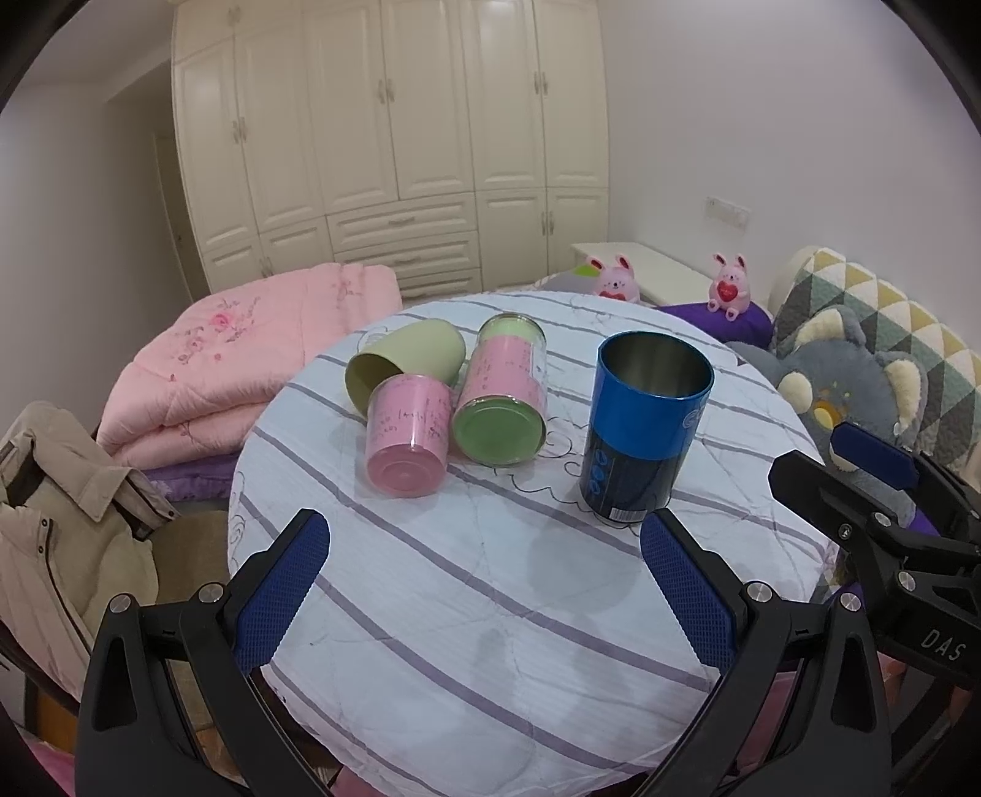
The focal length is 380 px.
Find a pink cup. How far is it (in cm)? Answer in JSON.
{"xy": [410, 408], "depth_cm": 25.5}
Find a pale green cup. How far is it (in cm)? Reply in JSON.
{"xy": [430, 347], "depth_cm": 32.0}
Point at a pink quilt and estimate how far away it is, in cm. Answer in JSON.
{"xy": [192, 394], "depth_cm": 71.4}
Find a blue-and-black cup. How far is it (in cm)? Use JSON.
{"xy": [642, 374], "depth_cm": 22.0}
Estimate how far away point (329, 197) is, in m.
1.63
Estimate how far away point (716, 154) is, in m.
1.00
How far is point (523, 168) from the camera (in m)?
1.74
